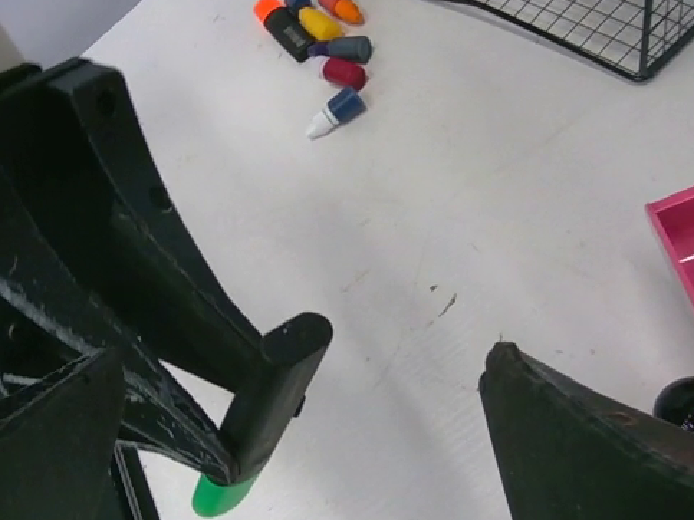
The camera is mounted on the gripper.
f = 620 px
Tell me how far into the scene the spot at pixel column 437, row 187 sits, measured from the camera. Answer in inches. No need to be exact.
It's 17 in away.
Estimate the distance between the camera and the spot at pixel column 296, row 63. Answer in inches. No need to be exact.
The depth is 22 in.
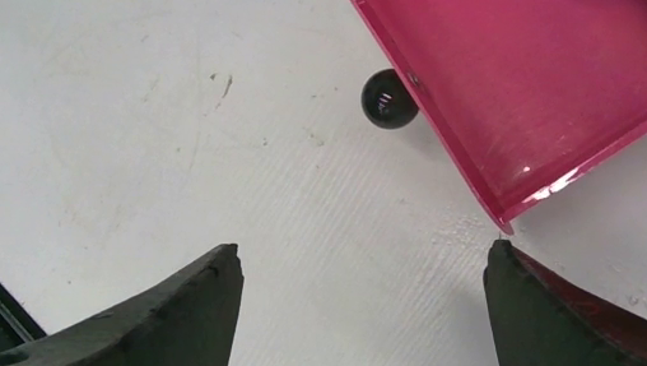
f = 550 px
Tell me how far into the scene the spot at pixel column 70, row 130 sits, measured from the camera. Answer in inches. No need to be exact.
It's 18 in away.
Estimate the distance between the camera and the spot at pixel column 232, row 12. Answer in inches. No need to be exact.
The depth is 17 in.
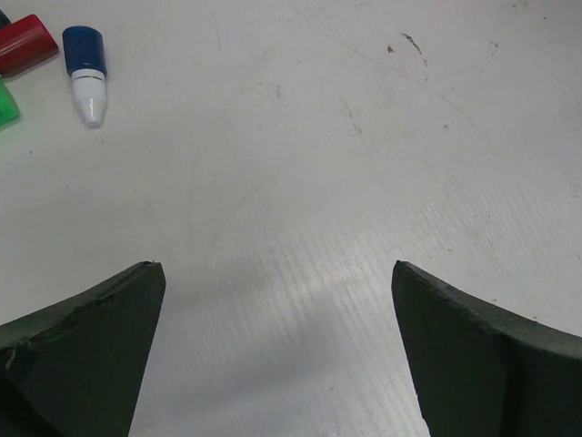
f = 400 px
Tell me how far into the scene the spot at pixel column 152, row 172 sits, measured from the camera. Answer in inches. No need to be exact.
It's 8 in away.
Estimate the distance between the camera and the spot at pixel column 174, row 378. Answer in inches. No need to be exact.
The depth is 8 in.
